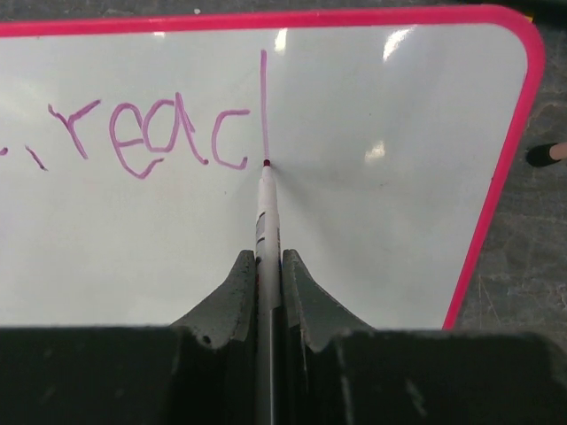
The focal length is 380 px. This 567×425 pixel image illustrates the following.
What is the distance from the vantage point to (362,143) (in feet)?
0.57

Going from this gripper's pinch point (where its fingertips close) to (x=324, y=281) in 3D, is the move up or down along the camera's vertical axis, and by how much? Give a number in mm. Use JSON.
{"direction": "down", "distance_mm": 24}

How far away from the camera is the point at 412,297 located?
23.7cm

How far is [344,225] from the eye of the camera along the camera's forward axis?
0.21m

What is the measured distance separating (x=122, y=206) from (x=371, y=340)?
0.672 feet

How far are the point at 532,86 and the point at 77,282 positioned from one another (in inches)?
11.04

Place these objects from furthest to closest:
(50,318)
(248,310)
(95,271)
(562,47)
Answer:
(562,47) → (50,318) → (95,271) → (248,310)

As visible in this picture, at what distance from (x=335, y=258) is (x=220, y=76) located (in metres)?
0.12

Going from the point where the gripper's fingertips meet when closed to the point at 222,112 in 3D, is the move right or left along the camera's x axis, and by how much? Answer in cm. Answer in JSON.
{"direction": "left", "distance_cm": 2.3}

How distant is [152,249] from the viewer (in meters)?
0.23

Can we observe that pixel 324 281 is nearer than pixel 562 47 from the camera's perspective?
Yes

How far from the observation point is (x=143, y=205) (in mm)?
211

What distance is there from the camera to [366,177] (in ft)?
0.61

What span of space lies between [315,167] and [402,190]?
0.04 m

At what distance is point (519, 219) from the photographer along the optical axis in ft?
1.17

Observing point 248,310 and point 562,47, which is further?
point 562,47

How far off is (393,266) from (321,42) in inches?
5.17

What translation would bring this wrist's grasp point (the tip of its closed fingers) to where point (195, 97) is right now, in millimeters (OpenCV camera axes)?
(-35, -69, 20)

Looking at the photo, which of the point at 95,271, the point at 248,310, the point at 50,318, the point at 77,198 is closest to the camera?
the point at 248,310

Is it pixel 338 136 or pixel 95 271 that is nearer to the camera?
pixel 338 136

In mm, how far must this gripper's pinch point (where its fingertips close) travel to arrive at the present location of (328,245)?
73

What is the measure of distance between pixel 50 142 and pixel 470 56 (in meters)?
0.20

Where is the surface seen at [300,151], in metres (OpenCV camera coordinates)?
(0.008, -0.029, 0.181)

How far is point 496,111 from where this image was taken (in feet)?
0.52

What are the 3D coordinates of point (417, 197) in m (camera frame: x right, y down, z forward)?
(0.066, -0.007, 0.189)

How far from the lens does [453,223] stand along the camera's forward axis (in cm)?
19.6

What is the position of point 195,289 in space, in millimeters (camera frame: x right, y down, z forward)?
(-58, 51, 251)
